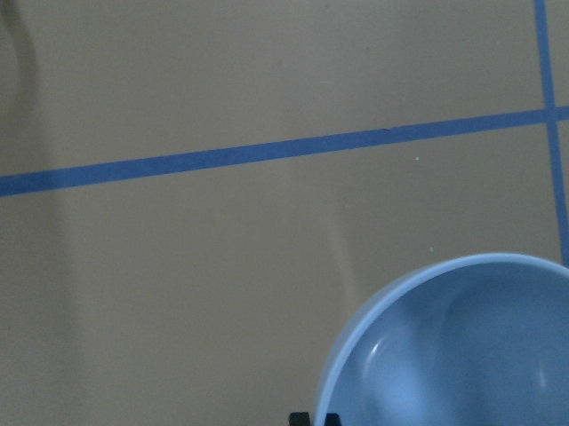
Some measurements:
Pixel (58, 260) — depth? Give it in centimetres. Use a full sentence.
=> The range from the camera to pixel (58, 260) is 21.5 centimetres.
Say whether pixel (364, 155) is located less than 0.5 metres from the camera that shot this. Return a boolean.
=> True
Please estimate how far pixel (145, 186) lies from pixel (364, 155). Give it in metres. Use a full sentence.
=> Pixel (145, 186) and pixel (364, 155) sit about 0.133 metres from each other.
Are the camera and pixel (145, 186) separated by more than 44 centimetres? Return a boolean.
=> False
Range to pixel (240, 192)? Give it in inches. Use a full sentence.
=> Along the camera's viewing axis, pixel (240, 192) is 9.4 inches out.
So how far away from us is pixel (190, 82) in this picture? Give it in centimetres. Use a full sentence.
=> The distance between the lens and pixel (190, 82) is 23.1 centimetres.
